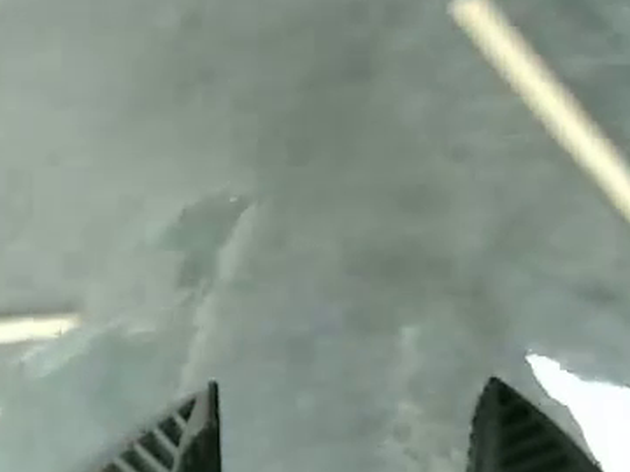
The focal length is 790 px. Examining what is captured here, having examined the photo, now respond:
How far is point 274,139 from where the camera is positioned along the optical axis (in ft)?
0.681

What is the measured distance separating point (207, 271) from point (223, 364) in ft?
0.086

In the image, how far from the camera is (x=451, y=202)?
204 mm

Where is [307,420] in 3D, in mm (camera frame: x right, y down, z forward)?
(-2, 50, 214)

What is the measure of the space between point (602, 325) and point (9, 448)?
0.551 ft

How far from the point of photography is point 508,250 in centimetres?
20.3

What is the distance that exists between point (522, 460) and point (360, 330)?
0.348ft

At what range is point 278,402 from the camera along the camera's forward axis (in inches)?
8.45

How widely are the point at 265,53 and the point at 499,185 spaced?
6.8 centimetres

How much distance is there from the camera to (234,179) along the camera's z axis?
0.210 meters

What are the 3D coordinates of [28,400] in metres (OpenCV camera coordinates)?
(-0.082, 0.047, 0.223)

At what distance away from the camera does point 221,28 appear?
20.7cm

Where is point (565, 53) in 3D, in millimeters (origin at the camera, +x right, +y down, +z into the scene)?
(60, -44, 197)

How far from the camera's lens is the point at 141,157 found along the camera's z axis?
8.36 inches

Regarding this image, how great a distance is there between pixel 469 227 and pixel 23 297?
0.407 ft

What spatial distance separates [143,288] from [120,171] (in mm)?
33

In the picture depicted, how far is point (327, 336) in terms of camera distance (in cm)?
21.1

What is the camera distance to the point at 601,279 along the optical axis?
0.201m
